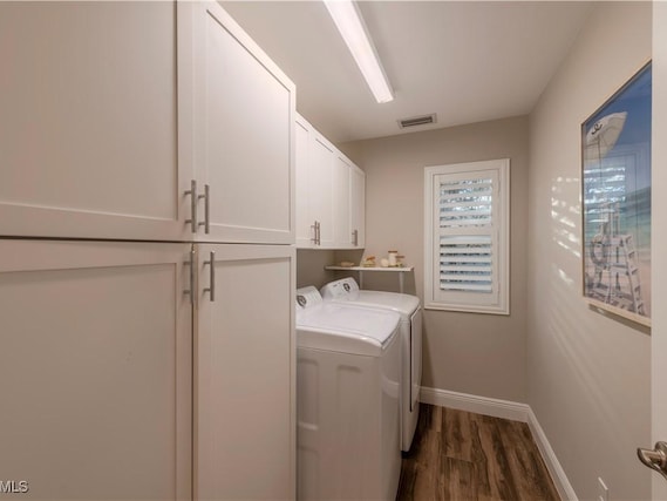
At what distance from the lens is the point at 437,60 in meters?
1.82

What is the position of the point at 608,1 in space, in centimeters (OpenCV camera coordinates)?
(120, -109, 134)

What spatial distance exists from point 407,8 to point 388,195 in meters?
1.77

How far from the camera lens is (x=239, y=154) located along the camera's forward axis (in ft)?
3.28

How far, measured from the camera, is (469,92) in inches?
87.1

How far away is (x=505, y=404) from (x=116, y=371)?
303cm

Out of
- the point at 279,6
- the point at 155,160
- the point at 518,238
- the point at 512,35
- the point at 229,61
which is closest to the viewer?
the point at 155,160

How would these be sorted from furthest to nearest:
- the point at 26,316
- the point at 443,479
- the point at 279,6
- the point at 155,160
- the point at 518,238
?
the point at 518,238 > the point at 443,479 > the point at 279,6 > the point at 155,160 > the point at 26,316

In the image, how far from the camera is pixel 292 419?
1341 mm

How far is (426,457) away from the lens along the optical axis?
7.07 ft

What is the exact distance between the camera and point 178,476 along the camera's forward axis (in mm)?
788

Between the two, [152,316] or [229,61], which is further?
[229,61]

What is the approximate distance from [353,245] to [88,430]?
7.57ft

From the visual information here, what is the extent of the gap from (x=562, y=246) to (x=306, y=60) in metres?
1.91

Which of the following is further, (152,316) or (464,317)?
(464,317)

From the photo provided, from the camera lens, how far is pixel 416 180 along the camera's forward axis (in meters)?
2.97

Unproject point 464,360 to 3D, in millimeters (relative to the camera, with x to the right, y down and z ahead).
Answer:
(1219, 1031, 2806)

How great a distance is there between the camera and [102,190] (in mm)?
612

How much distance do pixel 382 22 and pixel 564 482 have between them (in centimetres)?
274

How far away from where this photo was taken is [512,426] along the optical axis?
253 centimetres

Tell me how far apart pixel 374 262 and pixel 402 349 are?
1.20 metres

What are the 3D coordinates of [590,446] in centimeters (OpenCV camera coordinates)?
(125, 96, 150)

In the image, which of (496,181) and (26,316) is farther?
(496,181)
